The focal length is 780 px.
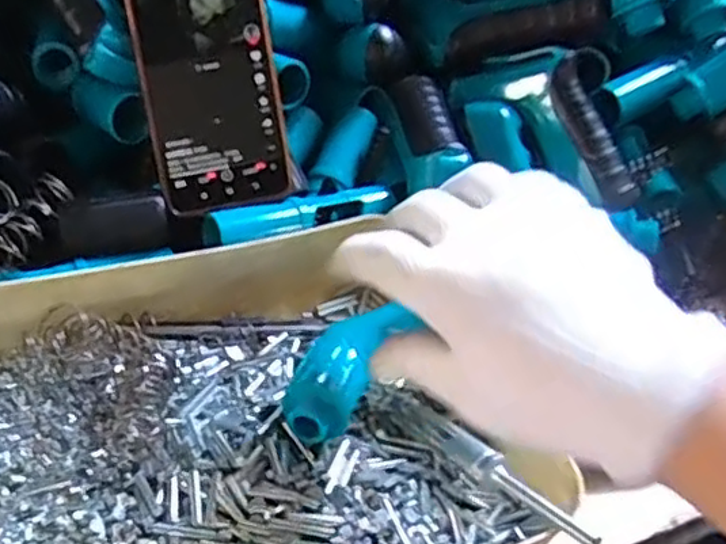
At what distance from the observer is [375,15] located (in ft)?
1.751

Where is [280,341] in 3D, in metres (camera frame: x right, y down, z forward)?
(-0.050, 0.041, 0.454)

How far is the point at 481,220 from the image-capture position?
0.327m

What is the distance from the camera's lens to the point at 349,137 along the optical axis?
54.2cm

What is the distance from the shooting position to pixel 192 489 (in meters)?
0.342

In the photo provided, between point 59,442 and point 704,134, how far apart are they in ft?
1.519

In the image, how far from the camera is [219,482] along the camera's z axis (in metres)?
0.345

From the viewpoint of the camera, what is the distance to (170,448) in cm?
36.0

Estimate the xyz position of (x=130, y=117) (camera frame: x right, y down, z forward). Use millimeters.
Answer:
(-140, -91, 461)

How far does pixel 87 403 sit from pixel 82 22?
0.715ft

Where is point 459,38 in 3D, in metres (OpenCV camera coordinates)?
(0.056, -0.149, 0.564)

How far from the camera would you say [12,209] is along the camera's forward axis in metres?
0.408

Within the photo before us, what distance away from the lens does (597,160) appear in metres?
0.527

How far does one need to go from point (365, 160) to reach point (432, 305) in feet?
0.818

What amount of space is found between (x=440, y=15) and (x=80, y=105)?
0.857ft

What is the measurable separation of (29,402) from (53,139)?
179 mm

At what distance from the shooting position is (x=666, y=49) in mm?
602
